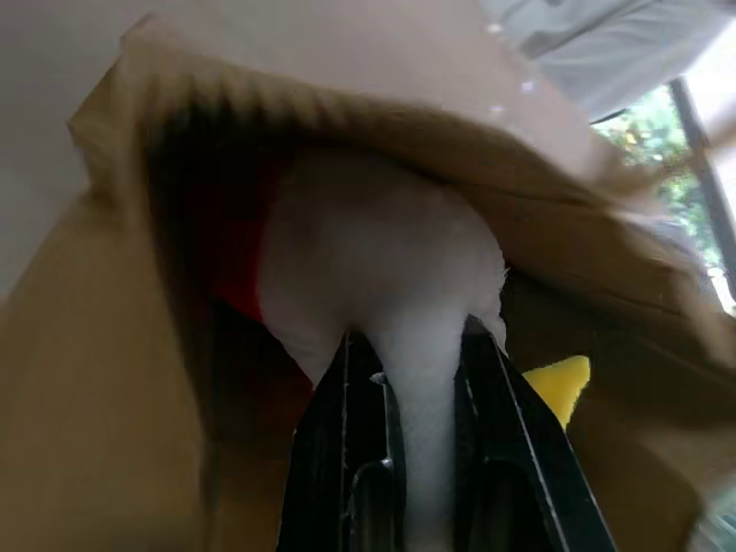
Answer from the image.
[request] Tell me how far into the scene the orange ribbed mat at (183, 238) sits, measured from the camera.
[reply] I can't see the orange ribbed mat here.
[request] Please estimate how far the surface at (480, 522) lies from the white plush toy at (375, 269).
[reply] about 0.043 metres
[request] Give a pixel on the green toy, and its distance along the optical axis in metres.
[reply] This photo doesn't show any green toy.
